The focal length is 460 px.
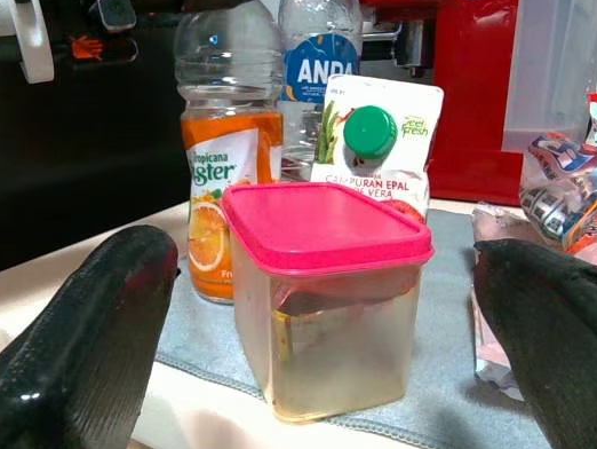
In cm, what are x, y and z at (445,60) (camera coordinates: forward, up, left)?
(42.9, 15.3, -13.7)

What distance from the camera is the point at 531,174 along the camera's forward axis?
0.231m

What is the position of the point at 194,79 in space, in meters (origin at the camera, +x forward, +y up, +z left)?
(0.232, 0.073, 0.052)

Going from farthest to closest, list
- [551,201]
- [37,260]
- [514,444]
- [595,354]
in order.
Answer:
[37,260] → [551,201] → [514,444] → [595,354]

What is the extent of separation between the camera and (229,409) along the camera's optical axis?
0.606 ft

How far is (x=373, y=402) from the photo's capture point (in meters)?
0.180

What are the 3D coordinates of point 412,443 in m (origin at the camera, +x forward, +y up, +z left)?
(0.163, -0.075, -0.039)

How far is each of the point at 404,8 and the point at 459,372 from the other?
14.69 inches

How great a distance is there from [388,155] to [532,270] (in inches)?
7.63

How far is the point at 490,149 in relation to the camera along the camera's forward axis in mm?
432

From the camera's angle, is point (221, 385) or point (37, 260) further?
point (37, 260)

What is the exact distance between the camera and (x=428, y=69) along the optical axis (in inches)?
19.38

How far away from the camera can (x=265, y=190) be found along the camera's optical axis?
228 mm

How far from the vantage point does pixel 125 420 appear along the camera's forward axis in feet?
0.243

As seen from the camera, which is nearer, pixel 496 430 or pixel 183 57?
pixel 496 430

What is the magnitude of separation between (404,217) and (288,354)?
2.75 inches

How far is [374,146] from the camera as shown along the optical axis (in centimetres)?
26.5

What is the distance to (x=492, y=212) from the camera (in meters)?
0.280

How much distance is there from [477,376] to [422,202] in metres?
0.104

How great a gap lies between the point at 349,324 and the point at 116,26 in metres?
0.144

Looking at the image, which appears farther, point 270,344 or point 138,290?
point 270,344

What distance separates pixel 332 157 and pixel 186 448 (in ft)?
0.572

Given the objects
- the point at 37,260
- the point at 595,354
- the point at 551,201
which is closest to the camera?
the point at 595,354
